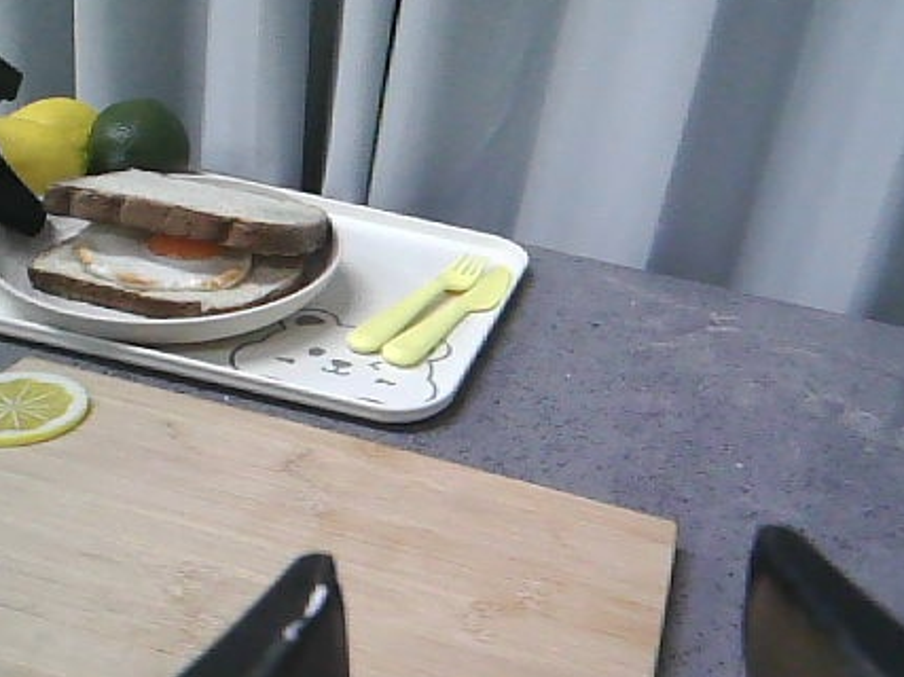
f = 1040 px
What distance is the cutting board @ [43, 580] from the robot's fingertips? Answer in a sentence.
Measured from the fingertips, the cutting board is 12.8 inches away.
